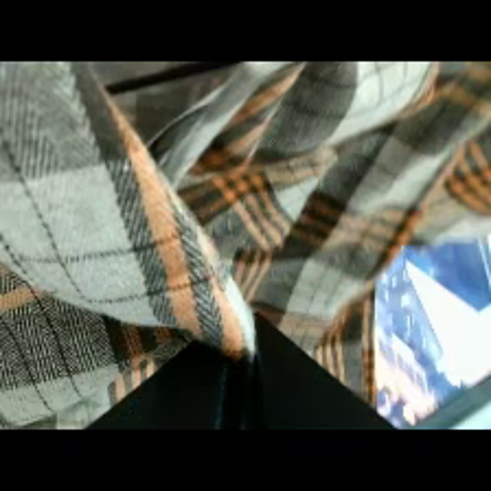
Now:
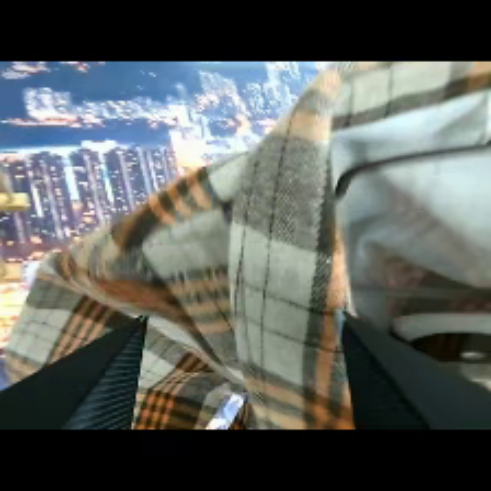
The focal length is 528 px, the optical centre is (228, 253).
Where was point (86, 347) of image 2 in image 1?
on the gripper
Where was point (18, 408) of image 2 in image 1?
on the gripper
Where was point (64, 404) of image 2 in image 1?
on the gripper
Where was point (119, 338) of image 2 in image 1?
on the gripper
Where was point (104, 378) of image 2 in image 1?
on the gripper
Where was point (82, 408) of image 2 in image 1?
on the gripper
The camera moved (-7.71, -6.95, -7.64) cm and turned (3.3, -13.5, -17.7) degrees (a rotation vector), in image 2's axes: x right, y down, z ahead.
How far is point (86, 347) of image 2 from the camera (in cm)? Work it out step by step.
Same point in image 1: it moves with the camera, so can't triangulate
Depth ≈ 12.3 cm
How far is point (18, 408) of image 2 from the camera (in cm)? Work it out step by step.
Same point in image 1: it moves with the camera, so can't triangulate
Depth ≈ 9.3 cm
